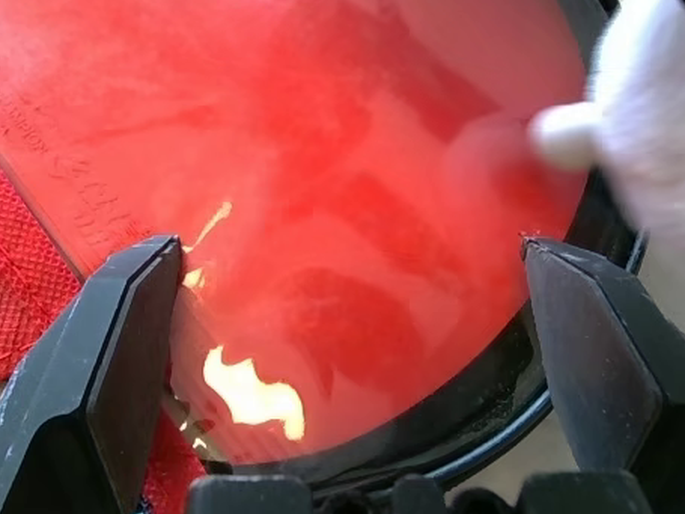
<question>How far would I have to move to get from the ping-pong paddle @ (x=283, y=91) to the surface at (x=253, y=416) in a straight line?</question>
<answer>Looks like 7.4 cm.</answer>
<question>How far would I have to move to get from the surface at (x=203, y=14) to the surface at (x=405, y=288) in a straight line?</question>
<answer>Looks like 8.2 cm.</answer>
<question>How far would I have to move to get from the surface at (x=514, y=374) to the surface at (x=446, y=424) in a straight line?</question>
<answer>Looks like 1.8 cm.</answer>
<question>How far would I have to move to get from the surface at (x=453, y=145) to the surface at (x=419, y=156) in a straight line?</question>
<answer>Looks like 1.0 cm.</answer>
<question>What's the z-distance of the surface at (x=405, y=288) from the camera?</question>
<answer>It's roughly 13.0 cm from the lens.</answer>
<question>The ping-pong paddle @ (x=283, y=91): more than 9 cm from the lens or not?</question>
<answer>Yes.</answer>
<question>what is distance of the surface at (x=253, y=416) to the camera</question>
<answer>Roughly 11.7 cm.</answer>
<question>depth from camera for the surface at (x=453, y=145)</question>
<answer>I'd say 14.3 cm.</answer>
